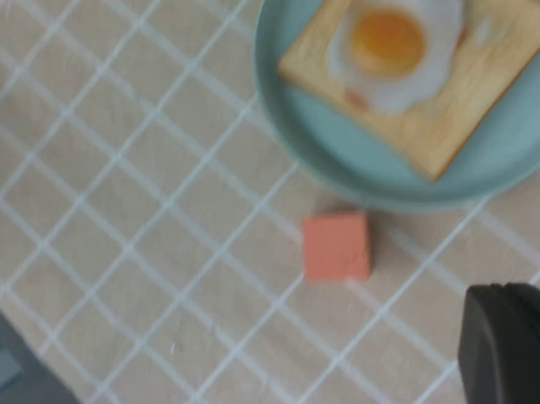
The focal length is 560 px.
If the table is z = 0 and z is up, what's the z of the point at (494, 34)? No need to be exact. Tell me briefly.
It's 0.02 meters up.
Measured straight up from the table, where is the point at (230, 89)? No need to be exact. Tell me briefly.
It's 0.00 meters up.
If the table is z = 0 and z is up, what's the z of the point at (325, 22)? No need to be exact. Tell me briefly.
Its height is 0.02 meters.
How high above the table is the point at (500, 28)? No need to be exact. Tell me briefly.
It's 0.02 meters up.
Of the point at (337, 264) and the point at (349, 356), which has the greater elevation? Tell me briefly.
It's the point at (337, 264).
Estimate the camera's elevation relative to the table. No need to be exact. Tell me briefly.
The camera is at 0.33 meters.
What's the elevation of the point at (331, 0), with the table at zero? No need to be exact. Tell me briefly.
Its height is 0.02 meters.
